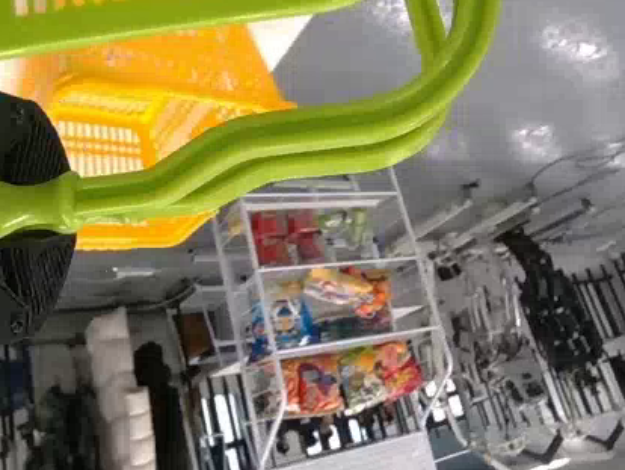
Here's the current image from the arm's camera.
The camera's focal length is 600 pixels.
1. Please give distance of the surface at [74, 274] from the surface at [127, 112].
2.86 metres.
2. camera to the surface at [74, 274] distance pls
3.42 metres.
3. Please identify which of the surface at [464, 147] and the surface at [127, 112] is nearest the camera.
The surface at [127, 112].
